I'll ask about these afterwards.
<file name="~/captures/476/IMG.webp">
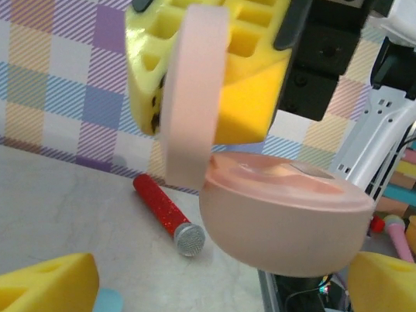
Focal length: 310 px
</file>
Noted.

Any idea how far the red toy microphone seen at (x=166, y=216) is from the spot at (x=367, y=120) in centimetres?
35.3cm
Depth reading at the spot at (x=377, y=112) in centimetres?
40.3cm
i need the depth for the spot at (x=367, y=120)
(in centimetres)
40.9cm
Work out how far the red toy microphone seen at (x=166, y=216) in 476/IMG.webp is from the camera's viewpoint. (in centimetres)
53.2cm
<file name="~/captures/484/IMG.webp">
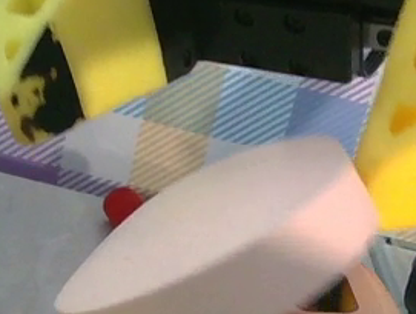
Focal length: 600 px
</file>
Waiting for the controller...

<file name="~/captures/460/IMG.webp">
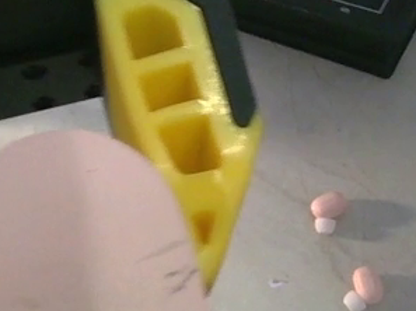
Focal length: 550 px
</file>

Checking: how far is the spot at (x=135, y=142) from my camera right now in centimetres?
11.0cm
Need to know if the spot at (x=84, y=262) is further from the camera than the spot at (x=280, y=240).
no
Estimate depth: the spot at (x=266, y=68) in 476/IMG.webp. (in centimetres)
8.2cm
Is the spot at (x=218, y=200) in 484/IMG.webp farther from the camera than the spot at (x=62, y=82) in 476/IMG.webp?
no
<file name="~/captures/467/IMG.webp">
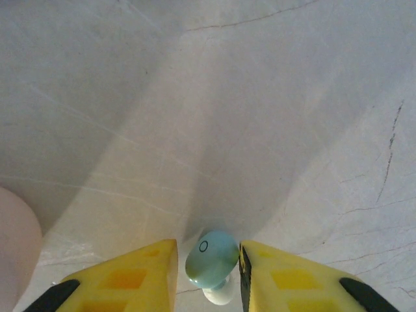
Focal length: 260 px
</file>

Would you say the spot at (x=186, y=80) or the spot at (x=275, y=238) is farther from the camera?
the spot at (x=275, y=238)
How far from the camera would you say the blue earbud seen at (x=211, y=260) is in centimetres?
8.7cm
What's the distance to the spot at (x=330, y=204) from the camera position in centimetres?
11.1cm
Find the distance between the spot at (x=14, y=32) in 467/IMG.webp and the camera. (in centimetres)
6.6cm
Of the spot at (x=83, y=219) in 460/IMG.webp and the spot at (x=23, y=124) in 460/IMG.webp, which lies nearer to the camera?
the spot at (x=83, y=219) in 460/IMG.webp
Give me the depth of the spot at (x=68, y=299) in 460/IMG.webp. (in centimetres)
8.3cm
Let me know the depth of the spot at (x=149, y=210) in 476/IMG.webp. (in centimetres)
58.9cm
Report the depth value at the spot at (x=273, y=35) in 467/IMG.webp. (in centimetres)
8.4cm
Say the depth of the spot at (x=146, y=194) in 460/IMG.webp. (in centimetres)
9.0cm
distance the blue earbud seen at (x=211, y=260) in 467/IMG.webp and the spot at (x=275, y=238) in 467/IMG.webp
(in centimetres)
3.5cm
